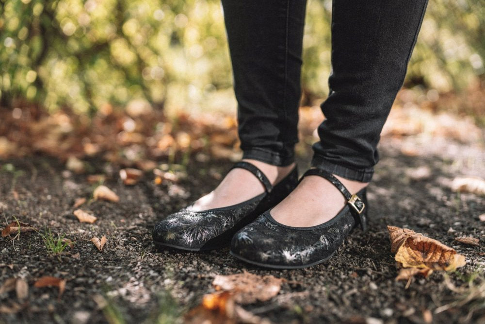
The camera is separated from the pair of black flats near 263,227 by 78 centimeters.
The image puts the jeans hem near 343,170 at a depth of 84 centimeters.
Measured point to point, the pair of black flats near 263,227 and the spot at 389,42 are 32 centimeters apart.
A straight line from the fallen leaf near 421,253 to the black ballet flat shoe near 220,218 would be 30 centimeters long.
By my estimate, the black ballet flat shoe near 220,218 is 83 centimeters from the camera.
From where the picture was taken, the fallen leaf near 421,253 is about 77 centimeters away.
